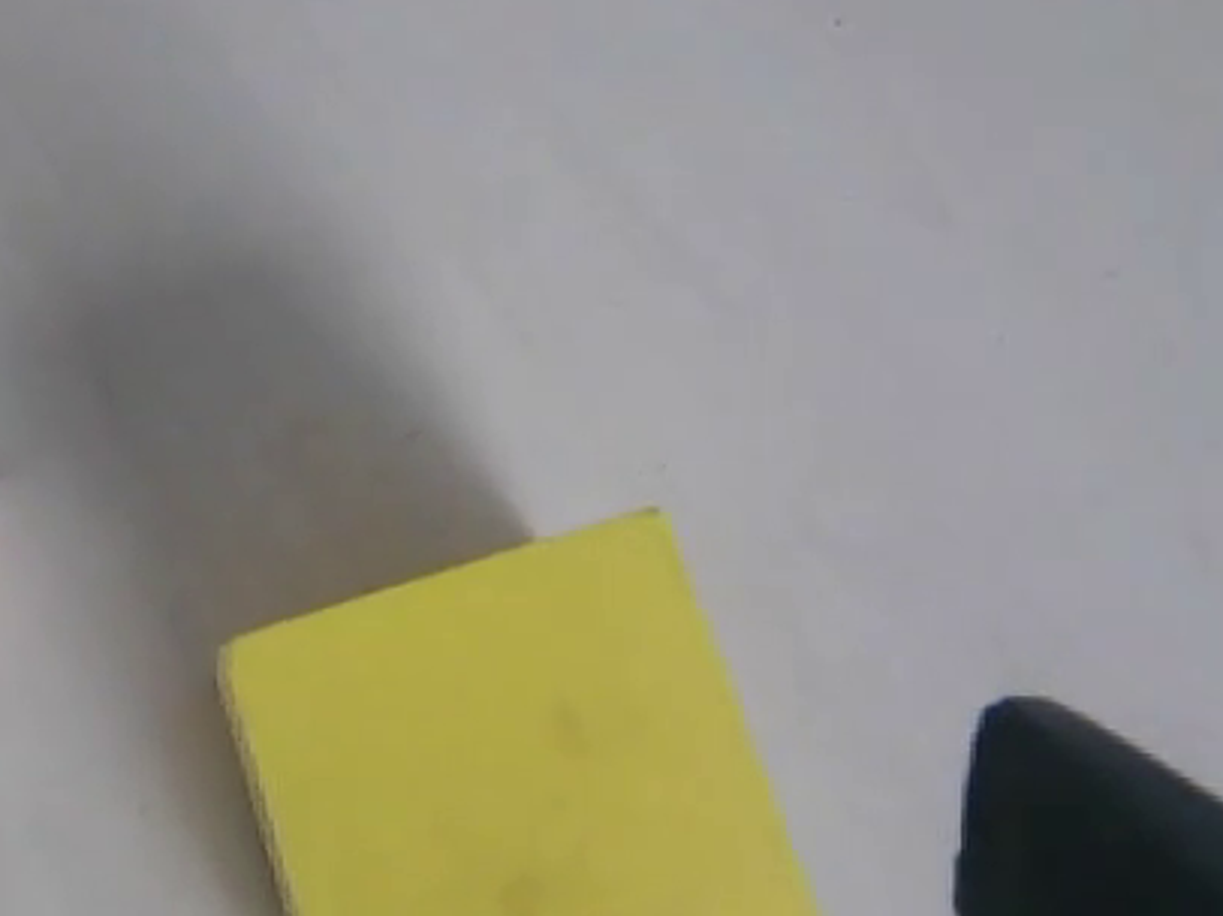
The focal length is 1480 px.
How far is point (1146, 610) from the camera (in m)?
0.263
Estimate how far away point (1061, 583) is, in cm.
26.2
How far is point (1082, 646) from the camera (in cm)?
26.0
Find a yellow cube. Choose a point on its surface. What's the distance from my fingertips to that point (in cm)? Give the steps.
Where the fingertips would meet: pixel (419, 821), depth ≈ 12.0 cm
Yellow cube: pixel (537, 869), depth ≈ 17.9 cm
Ahead = object depth - fingertip depth = 17.9 - 12.0 = 5.9 cm
Right of the fingertips ≈ 1.5 cm
Down from the fingertips ≈ 2.2 cm
Distance = √(ahead² + right² + down²) = √(5.9² + 1.5² + 2.2²) = 6.5 cm
